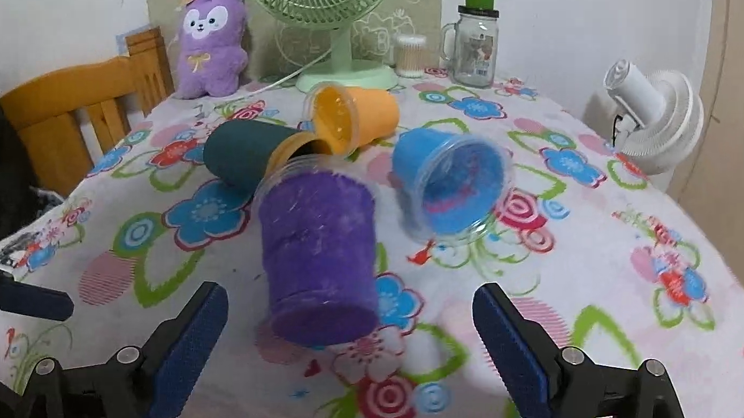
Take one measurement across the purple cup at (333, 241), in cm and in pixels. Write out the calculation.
Actual span ≈ 5.8 cm
Endpoints: (262, 253), (376, 235)
Span in the image = √((376 - 262)² + (253 - 235)²) = 115 px
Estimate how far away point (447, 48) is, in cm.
61.4
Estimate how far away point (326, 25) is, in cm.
42.6
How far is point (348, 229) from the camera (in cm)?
15.5
